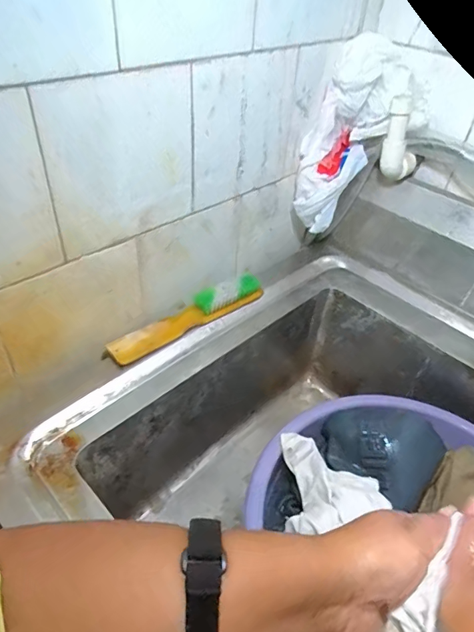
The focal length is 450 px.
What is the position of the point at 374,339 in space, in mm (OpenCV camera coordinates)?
(192, 33, 621)

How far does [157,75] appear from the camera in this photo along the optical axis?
0.39 metres

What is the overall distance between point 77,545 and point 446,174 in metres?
0.57

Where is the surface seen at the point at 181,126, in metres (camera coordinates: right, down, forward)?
(-0.054, -0.183, 0.431)

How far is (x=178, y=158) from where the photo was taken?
1.471 feet

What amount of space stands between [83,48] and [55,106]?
94 mm

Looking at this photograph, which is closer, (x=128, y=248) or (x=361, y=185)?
(x=128, y=248)

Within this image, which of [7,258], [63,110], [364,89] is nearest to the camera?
[63,110]

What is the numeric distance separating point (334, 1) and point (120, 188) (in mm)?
322

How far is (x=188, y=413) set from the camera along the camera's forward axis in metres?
0.54

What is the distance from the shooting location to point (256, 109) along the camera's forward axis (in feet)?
1.60

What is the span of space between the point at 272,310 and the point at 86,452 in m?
0.28

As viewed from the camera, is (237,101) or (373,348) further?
(373,348)

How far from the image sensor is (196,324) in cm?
52.9

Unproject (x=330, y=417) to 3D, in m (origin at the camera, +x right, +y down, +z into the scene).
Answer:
(0.112, 0.122, 0.532)

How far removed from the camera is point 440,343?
0.56 metres

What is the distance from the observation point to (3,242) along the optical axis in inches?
14.61

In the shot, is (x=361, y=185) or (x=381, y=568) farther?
(x=361, y=185)

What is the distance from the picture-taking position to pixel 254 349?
0.57 metres

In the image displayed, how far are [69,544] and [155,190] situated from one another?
32.1 cm

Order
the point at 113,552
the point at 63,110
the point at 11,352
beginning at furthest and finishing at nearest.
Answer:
the point at 11,352 > the point at 63,110 > the point at 113,552

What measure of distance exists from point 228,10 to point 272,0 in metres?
0.06

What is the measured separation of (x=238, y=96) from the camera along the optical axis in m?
0.46
